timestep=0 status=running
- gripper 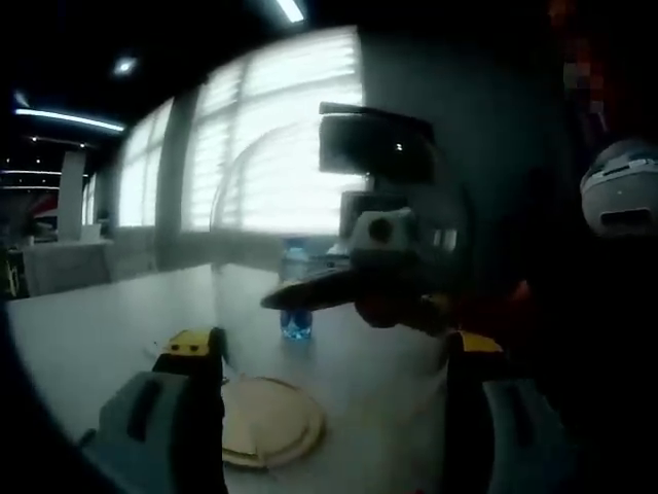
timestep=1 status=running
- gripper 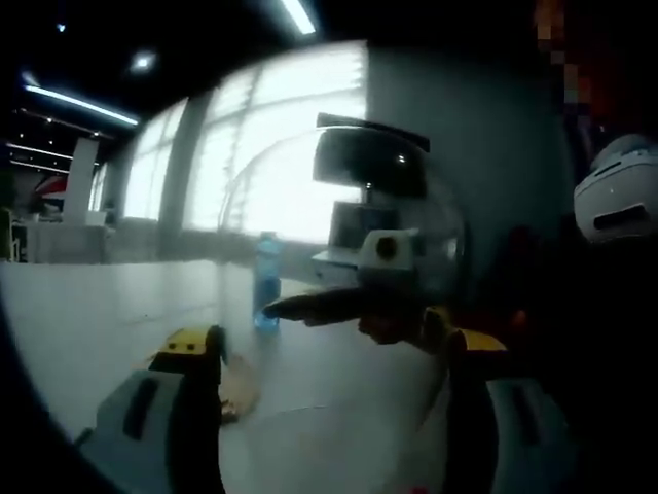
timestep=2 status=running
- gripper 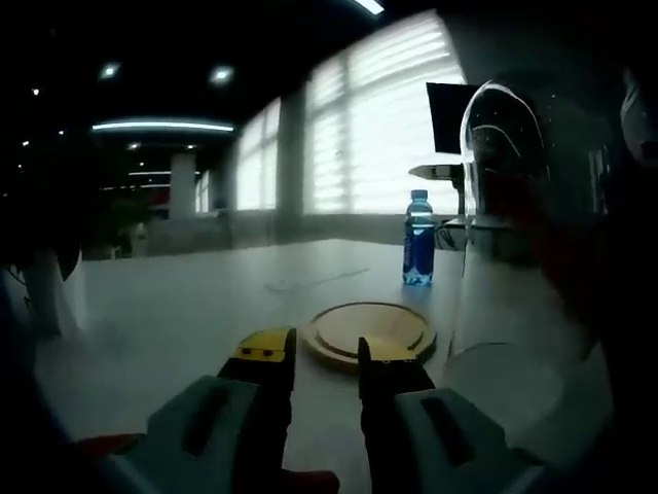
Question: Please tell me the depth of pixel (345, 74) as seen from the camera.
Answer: Around 6.2 feet.

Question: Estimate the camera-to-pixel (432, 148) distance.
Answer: 4.4 feet or so.

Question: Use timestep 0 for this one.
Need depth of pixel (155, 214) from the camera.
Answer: Somewhere near 6.8 feet.

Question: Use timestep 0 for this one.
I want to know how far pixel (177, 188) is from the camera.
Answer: Close to 6.3 feet.

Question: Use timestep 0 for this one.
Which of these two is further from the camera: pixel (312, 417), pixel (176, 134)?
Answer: I'd go with pixel (176, 134).

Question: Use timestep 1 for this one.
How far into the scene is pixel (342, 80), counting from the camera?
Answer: Close to 4.8 feet.

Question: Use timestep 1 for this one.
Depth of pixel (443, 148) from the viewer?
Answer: Depth: 3.8 feet.

